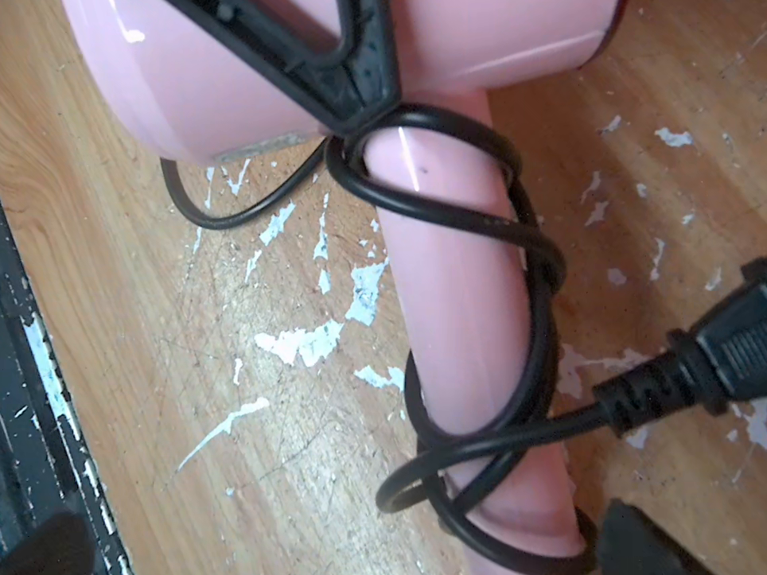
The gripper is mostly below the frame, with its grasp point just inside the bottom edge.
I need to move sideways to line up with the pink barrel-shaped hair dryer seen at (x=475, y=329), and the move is 30 millimetres right.
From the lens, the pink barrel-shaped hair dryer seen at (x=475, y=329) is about 127 millimetres away.
